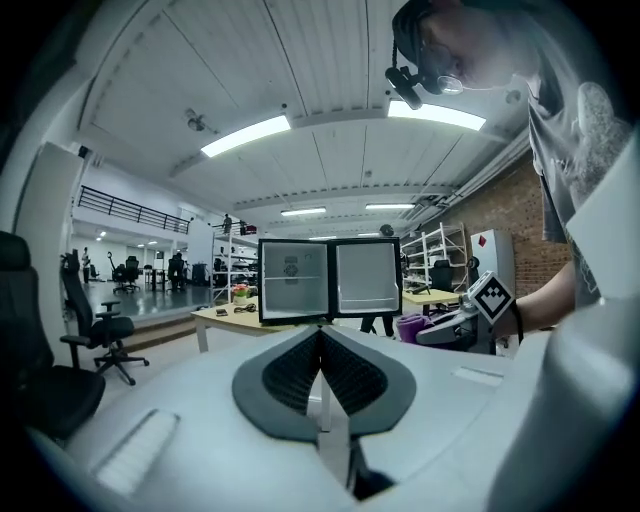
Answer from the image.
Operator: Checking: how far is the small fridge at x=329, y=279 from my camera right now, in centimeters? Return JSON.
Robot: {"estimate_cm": 83.7}
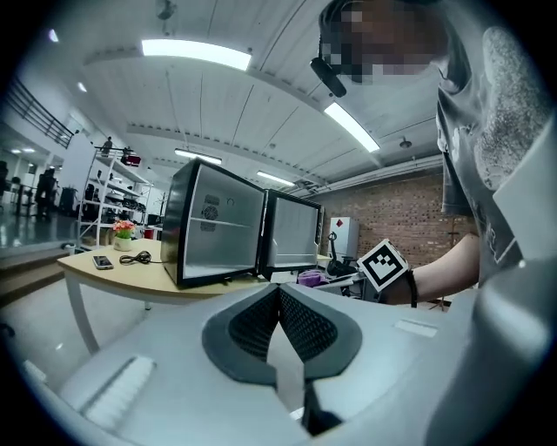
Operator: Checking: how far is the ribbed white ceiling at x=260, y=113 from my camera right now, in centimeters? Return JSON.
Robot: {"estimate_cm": 182.0}
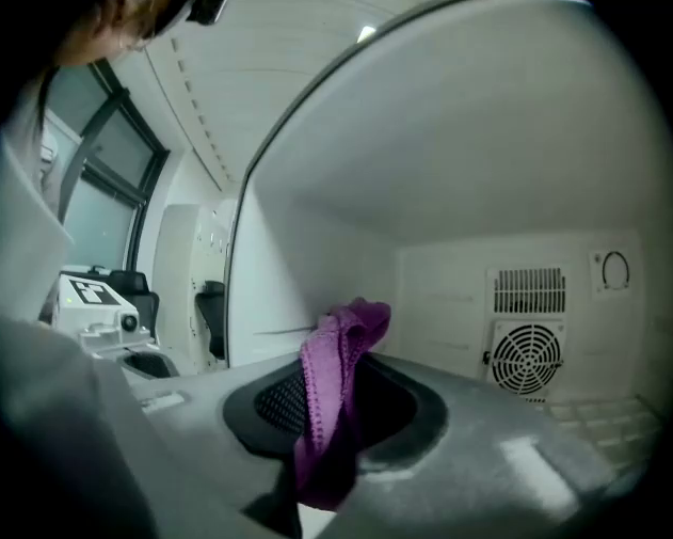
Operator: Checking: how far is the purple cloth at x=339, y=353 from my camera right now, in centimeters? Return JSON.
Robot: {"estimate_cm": 8.2}
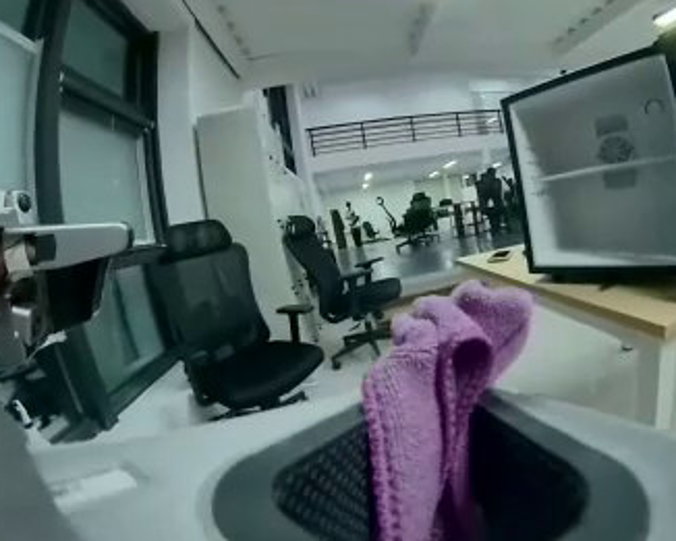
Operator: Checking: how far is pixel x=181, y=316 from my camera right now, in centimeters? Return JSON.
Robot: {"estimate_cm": 149.1}
